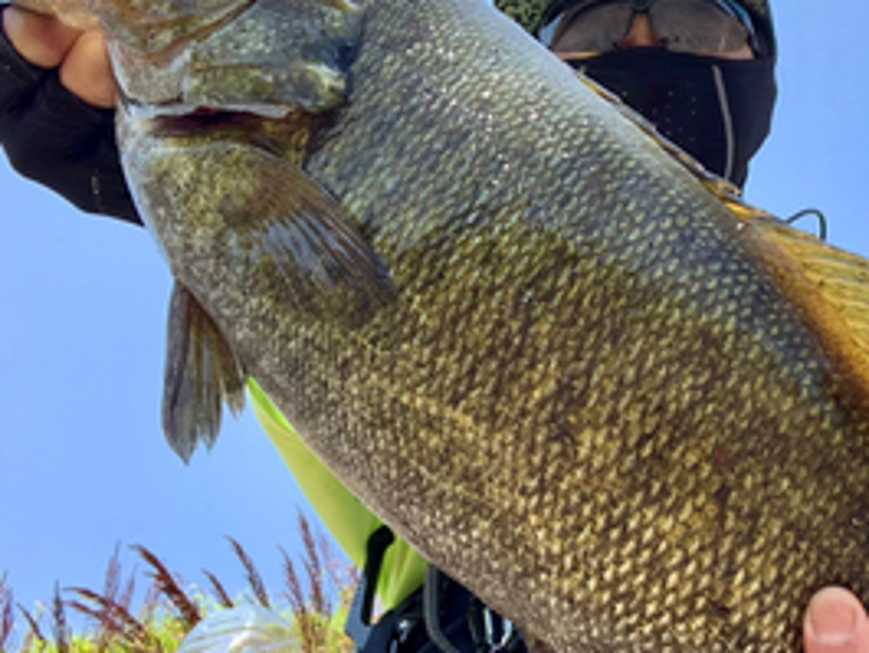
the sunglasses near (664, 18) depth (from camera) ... 98.0 centimetres
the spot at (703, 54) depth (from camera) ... 97.4 centimetres
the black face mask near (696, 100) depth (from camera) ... 96.8 centimetres
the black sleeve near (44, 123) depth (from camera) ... 74.3 centimetres
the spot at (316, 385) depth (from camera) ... 58.7 centimetres
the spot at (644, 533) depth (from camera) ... 54.9 centimetres
